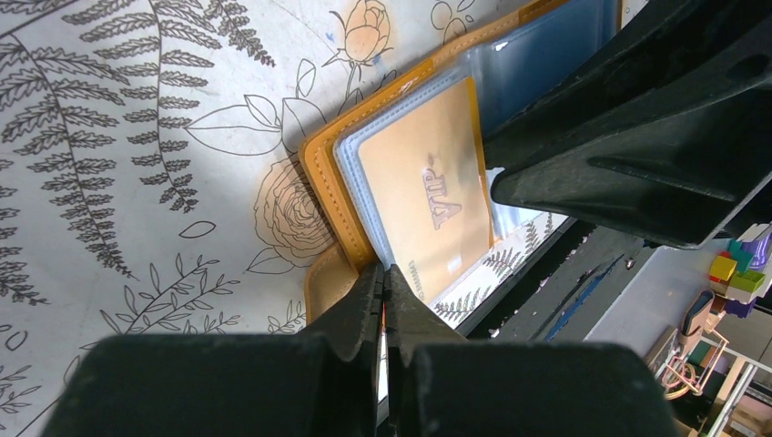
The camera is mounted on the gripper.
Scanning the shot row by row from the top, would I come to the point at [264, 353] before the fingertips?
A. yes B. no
B
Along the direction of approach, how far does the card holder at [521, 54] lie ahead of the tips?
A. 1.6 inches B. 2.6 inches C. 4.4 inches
B
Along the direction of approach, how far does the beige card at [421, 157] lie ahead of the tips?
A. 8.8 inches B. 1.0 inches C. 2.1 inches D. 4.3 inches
B
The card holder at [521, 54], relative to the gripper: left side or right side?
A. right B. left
A
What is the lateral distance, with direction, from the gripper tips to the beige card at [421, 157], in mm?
Right by 14 millimeters
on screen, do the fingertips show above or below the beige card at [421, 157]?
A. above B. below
B
